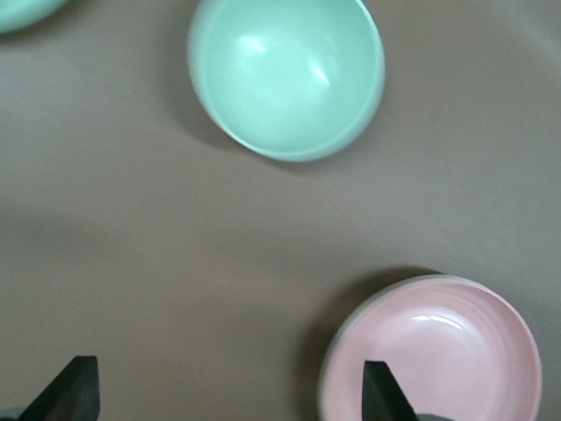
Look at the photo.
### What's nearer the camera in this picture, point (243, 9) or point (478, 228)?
point (243, 9)

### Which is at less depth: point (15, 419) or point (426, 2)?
point (15, 419)

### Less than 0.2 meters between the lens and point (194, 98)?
no

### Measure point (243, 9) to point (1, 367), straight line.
0.335 meters

